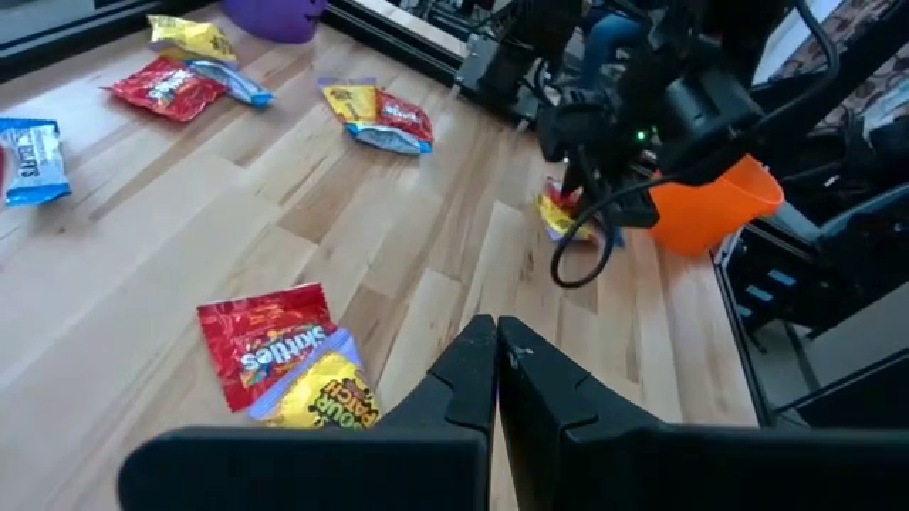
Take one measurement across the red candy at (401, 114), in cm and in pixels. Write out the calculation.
Physical size ≈ 6.5 cm
Endpoints: (378, 106), (430, 125)
Size in pixels = sqrt((430 - 378)^2 + (125 - 106)^2) = 55 px
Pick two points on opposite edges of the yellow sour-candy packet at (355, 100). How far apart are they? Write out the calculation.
Physical size ≈ 5.5 cm
Endpoints: (327, 100), (375, 100)
Size in pixels = 375 - 327 = 48 px
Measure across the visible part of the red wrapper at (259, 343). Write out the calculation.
Physical size ≈ 7.8 cm
Endpoints: (214, 359), (330, 319)
Size in pixels = sqrt((330 - 214)^2 + (359 - 319)^2) = 123 px
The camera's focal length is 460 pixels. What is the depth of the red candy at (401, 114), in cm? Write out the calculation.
Depth = focal length * physical size / size in pixels = 460 * 6.5 / 55 = 54.4 cm
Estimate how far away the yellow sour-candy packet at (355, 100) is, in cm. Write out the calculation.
Depth = focal length * physical size / size in pixels = 460 * 5.5 / 48 = 52.7 cm
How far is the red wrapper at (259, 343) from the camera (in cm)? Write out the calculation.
Depth = focal length * physical size / size in pixels = 460 * 7.8 / 123 = 29.2 cm
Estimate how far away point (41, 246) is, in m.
0.289
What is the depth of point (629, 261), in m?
0.544
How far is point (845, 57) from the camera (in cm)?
53.1
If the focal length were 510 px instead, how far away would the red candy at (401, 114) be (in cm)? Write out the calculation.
Depth = focal length * physical size / size in pixels = 510 * 6.5 / 55 = 60.3 cm
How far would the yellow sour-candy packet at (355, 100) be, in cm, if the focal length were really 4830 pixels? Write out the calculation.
Depth = focal length * physical size / size in pixels = 4830 * 5.5 / 48 = 553.4 cm
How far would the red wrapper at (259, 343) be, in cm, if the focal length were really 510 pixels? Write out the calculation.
Depth = focal length * physical size / size in pixels = 510 * 7.8 / 123 = 32.3 cm
